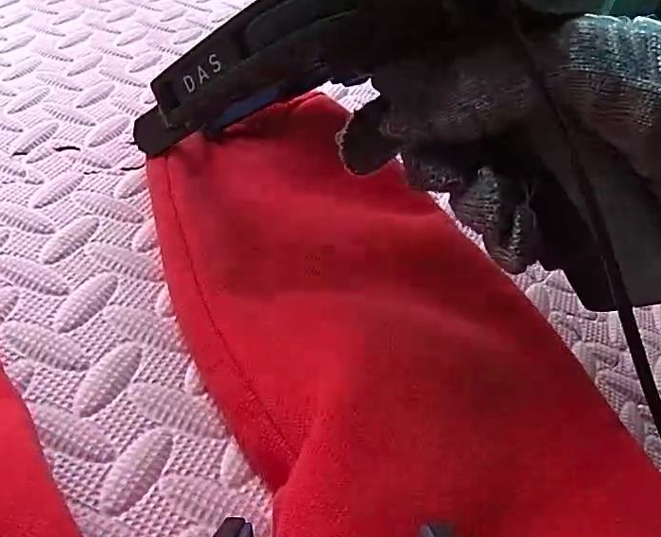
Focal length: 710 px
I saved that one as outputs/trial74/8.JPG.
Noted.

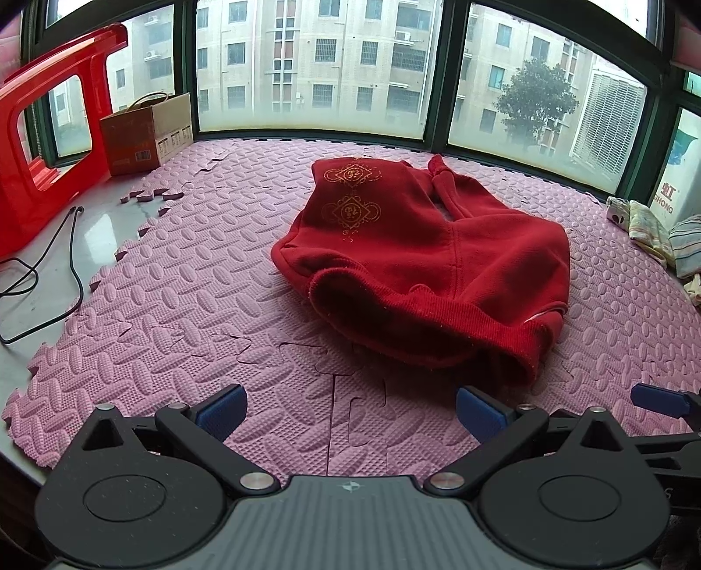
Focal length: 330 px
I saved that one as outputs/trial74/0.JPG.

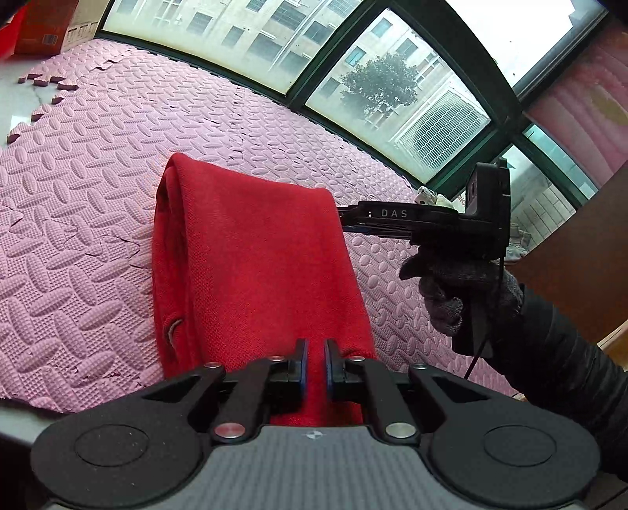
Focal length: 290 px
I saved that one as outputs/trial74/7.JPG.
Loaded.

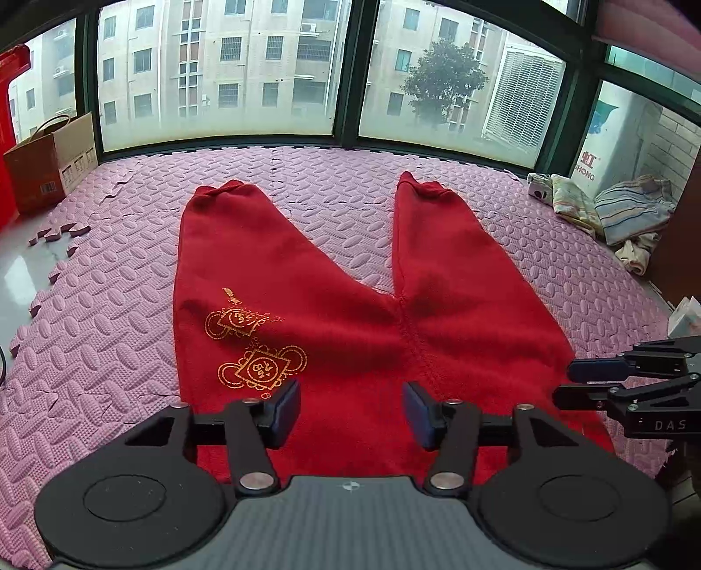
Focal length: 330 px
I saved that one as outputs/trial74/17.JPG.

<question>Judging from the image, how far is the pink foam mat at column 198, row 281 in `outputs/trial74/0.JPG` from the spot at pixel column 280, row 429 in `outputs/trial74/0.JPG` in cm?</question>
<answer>17.0 centimetres</answer>
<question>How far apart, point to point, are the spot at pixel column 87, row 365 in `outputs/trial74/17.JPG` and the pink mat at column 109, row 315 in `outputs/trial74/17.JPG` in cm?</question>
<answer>5.8 centimetres</answer>
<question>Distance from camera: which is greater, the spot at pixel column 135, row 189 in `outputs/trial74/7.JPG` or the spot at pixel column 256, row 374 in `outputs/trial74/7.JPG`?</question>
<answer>The spot at pixel column 135, row 189 in `outputs/trial74/7.JPG`</answer>
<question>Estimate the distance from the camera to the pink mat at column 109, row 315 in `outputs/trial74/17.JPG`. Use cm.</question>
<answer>23.4 centimetres</answer>
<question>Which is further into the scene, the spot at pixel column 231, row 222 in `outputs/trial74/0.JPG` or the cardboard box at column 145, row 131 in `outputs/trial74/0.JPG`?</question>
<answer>The cardboard box at column 145, row 131 in `outputs/trial74/0.JPG`</answer>
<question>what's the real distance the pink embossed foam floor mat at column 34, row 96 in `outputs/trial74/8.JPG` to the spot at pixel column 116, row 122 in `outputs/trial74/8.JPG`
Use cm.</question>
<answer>5.3 centimetres</answer>
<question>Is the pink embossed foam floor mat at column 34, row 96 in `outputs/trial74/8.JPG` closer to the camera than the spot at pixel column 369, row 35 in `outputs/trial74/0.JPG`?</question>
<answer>Yep</answer>
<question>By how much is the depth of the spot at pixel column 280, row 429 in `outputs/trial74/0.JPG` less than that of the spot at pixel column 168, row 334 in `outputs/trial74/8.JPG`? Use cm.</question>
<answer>6.4 centimetres</answer>
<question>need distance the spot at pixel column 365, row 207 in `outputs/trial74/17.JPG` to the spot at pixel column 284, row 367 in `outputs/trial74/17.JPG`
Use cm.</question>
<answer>29.9 centimetres</answer>
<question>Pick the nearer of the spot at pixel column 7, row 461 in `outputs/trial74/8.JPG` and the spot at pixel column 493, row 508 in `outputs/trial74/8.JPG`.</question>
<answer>The spot at pixel column 7, row 461 in `outputs/trial74/8.JPG`</answer>
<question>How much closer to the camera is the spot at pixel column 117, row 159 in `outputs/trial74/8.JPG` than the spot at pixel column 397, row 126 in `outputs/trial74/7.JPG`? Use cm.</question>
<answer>49.1 centimetres</answer>
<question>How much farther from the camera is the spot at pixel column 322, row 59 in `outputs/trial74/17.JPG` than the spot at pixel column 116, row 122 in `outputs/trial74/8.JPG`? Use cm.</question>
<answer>20.1 centimetres</answer>
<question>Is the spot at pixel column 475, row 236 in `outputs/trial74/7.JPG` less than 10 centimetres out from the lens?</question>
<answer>Nope</answer>
